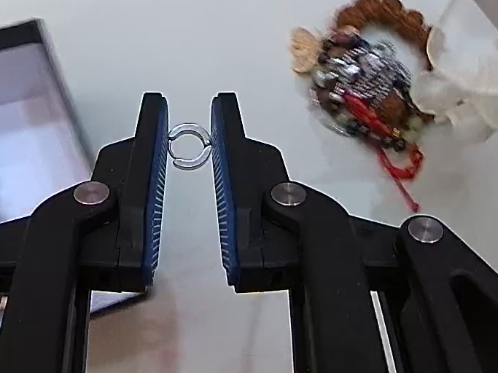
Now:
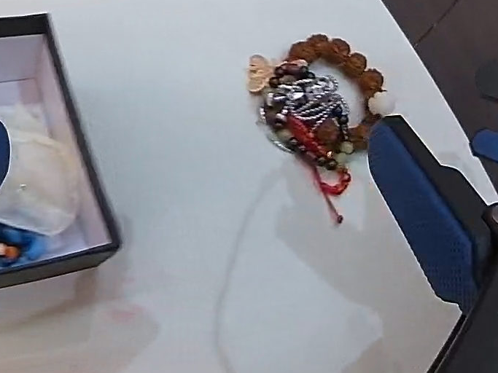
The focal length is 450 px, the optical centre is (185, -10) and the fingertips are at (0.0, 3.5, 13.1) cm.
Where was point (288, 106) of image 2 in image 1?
[342, 83]
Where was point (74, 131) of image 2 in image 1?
[83, 151]
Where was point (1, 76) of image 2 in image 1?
[2, 97]
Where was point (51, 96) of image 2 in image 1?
[58, 113]
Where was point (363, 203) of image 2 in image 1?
[441, 184]
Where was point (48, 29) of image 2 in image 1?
[41, 36]
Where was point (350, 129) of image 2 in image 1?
[415, 100]
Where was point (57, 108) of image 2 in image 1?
[66, 126]
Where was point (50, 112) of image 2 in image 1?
[62, 131]
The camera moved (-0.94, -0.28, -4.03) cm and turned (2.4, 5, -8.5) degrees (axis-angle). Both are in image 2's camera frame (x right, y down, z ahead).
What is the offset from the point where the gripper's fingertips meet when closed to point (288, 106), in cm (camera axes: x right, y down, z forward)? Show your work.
In image 1: (342, 83)
Lens distortion: too large to triangulate
Depth ≈ 26.5 cm
Right of the camera ≈ 6.3 cm
Down from the camera ≈ 7.1 cm
Offset = (right, down, depth) − fingertips = (6.3, 7.1, 26.5) − (0.0, 3.5, 13.1) = (6.3, 3.6, 13.4) cm
Between the fingers? no
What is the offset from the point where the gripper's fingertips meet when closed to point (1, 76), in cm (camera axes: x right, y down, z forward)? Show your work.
In image 1: (2, 97)
Lens distortion: significant, but it mostly cancels in the depth
Corrected for the turn = (2, 97) rotated by (-2.4, -5, 8.5) degrees = (-64, 89)
Parallax in x = -64 − 1 = -65 px
Pixels from centre = -64 − 185 = -249 px
Depth = (focal length × move right − pixels from centre × move ahead) ÷ parallax = (450 × (-0.94) − (-249) × (-4.03)) ÷ (-65) = (-423 − 1003.47) ÷ (-65) = -1426.47 ÷ (-65) = 21.9 cm
Right of the camera ≈ -9.6 cm
Down from the camera ≈ 4.5 cm
Offset = (right, down, depth) − fingertips = (-9.6, 4.5, 21.9) − (0.0, 3.5, 13.1) = (-9.6, 1.0, 8.8) cm
Between the fingers? no
